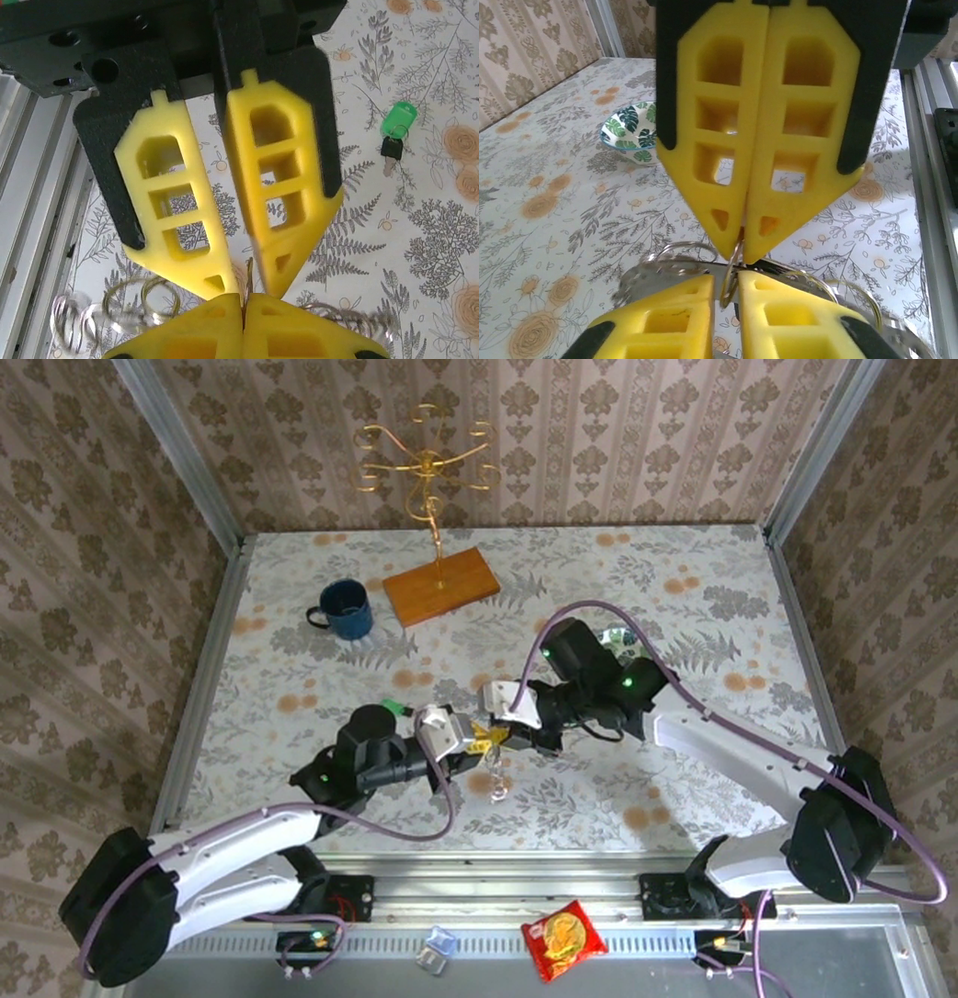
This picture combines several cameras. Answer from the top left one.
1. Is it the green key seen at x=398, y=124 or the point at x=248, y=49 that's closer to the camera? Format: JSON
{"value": "point at x=248, y=49"}
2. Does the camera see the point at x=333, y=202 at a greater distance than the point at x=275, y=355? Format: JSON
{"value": true}
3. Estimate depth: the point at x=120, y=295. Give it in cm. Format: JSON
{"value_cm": 25.8}
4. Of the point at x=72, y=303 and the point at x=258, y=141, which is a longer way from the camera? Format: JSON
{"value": "point at x=72, y=303"}
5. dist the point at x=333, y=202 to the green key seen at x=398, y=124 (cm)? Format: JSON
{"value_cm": 25.6}
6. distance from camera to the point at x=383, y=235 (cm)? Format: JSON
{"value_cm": 28.9}
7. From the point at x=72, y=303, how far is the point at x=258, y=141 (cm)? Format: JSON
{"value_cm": 21.8}
